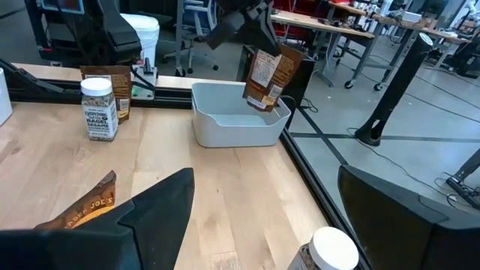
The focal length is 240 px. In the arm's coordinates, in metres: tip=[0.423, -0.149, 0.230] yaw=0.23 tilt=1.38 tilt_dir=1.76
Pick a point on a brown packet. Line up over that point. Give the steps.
Brown packet: pixel (264, 77)
Going straight down, the gripper lands: below the image
Error right in the image ≈ 0.043 m
Error up in the image ≈ 0.348 m
Image right, in the arm's axes = (cos(yaw), sin(yaw)) = (cos(0.23), sin(0.23)) = (0.974, 0.228)
Image up, in the arm's axes = (-sin(yaw), cos(yaw)) = (-0.228, 0.974)
Move = error right · image right + error up · image up = 0.043 · (0.974, 0.228) + 0.348 · (-0.228, 0.974) = (-0.037, 0.349) m
Goal = tip + move = (0.423, -0.149) + (-0.037, 0.349) = (0.386, 0.200) m
Distance to move = √((-0.037)² + 0.349²) = 0.351 m
Lined up to begin with (within 0.02 m)? 0.351 ≥ 0.02, so no
